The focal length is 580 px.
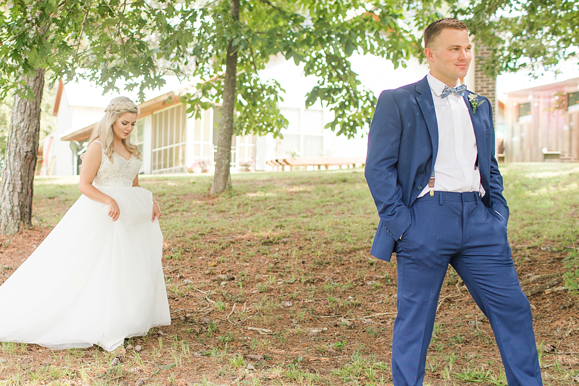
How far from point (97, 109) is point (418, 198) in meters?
28.5

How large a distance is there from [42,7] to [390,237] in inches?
154

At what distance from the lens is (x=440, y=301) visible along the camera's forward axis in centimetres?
636

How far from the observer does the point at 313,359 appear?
4.73 m

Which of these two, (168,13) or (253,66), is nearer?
(168,13)

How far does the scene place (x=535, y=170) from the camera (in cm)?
1539

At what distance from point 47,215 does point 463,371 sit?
352 inches

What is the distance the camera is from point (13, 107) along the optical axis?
337 inches

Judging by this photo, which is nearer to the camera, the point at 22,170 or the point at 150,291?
the point at 150,291

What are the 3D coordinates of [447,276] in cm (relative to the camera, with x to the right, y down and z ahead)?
(189, 100, 712)

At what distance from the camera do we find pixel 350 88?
8.87 meters

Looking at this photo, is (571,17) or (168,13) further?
(571,17)

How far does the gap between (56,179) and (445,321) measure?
15457 mm

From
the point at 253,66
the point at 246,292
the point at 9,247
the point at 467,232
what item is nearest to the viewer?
the point at 467,232

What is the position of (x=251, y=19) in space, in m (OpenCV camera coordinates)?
(-0.76, -3.50, 11.73)

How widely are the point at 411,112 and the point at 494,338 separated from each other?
3.03 meters

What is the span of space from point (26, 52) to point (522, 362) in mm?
4663

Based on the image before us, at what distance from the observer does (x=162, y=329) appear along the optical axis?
5425 millimetres

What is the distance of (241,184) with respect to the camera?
1478 cm

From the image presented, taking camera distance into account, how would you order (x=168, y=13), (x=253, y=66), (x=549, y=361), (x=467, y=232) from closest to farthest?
(x=467, y=232) → (x=549, y=361) → (x=168, y=13) → (x=253, y=66)

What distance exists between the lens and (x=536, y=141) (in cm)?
2098

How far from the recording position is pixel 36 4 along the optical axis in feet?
17.1

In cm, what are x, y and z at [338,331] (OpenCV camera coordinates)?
(46, 131, 553)
